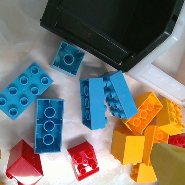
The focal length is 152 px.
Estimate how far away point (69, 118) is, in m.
0.208
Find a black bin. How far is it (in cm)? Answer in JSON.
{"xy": [115, 27], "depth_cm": 21.7}
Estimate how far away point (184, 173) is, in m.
0.067
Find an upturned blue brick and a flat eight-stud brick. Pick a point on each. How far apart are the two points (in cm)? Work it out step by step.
Upturned blue brick: at (49, 125), depth ≈ 18.1 cm
Flat eight-stud brick: at (22, 90), depth ≈ 16.8 cm
Offset in the image plane ≈ 4.9 cm
Depth offset = 18.1 - 16.8 = 1.3 cm
Distance = √(offset in the image plane² + depth offset²) = √(4.9² + 1.3²) = 5.1 cm
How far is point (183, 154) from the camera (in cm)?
7.4
